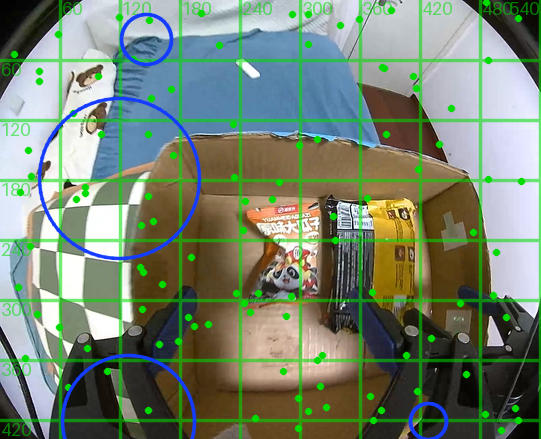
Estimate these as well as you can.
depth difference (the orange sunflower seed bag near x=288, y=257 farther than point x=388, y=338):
120mm
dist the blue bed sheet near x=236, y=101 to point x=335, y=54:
675mm
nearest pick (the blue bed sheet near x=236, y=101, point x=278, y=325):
Point x=278, y=325
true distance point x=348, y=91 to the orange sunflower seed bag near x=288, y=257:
906mm
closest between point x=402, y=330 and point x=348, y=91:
Point x=402, y=330
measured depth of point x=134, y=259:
117mm
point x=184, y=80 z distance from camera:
677mm
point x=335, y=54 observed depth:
795mm
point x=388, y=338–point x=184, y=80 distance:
1015mm
